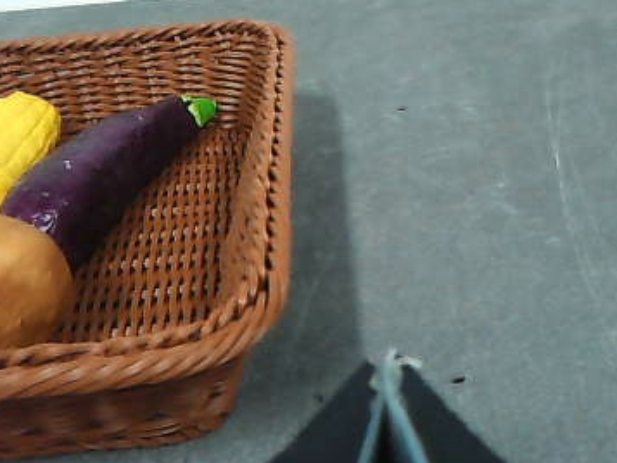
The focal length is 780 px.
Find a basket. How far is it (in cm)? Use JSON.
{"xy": [182, 289], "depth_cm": 32.9}
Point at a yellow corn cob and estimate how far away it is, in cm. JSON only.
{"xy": [18, 126], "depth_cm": 37.8}
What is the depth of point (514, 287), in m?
0.34
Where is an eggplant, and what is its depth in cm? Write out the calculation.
Position in the image: (75, 194)
Endpoints: (80, 133), (142, 187)
Apparent span = √((142 - 80)² + (187 - 133)²) = 82 px
Physical span ≈ 3.6 cm
Depth = focal length · physical span / apparent span = 780 · 3.6 / 82 = 34.2 cm
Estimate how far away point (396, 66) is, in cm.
54.8
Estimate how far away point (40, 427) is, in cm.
25.2
